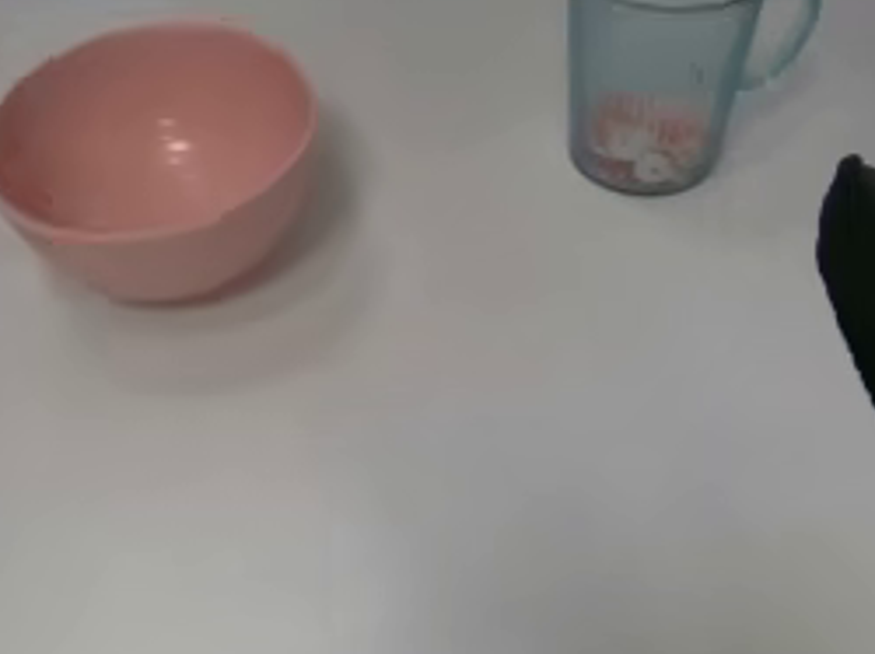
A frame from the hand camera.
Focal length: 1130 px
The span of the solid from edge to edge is 0.06 metres.
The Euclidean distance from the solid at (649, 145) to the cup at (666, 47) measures 0.06 metres.
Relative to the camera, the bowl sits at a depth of 0.56 metres.
